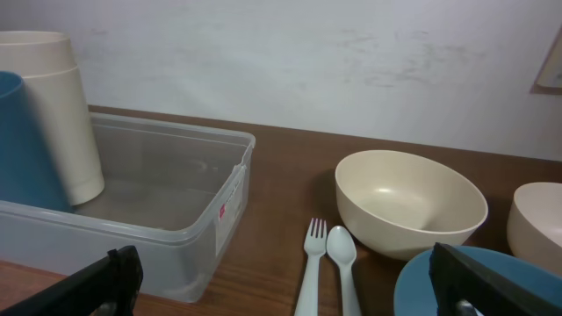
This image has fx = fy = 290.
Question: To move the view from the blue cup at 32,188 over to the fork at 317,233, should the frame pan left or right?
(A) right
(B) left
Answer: A

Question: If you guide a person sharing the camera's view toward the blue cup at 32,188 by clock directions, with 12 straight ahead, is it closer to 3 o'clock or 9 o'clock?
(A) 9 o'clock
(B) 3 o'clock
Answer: A

